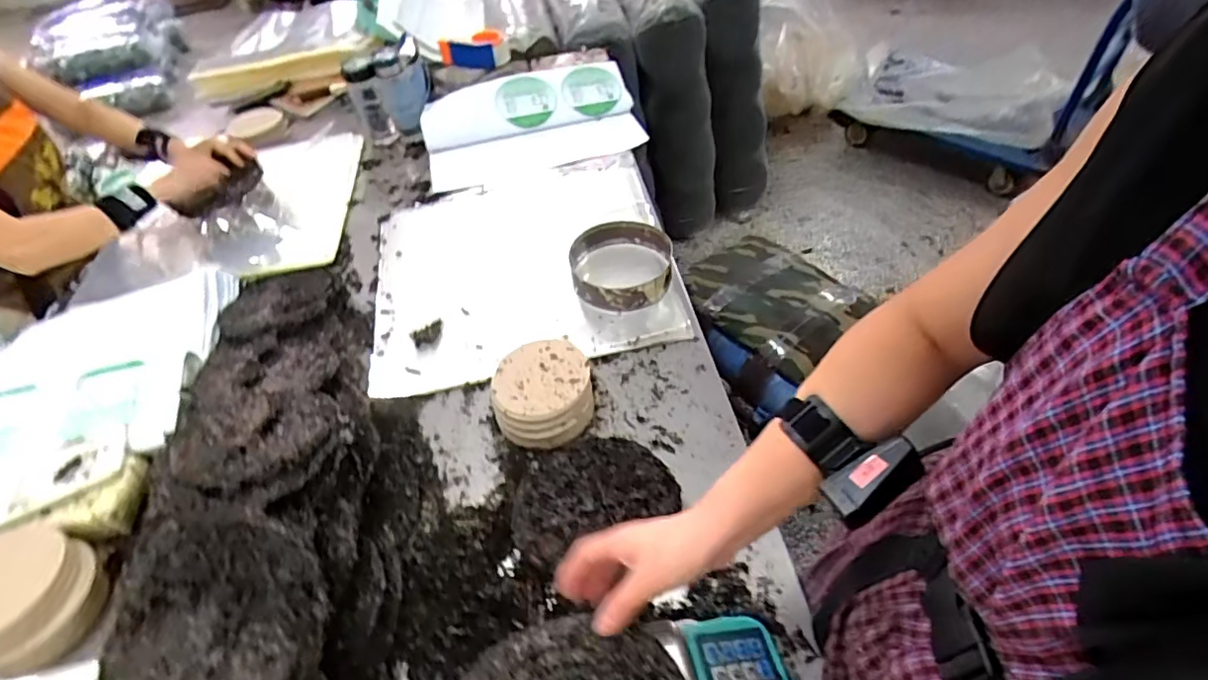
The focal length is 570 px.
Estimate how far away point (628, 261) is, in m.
0.955
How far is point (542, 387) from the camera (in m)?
0.795
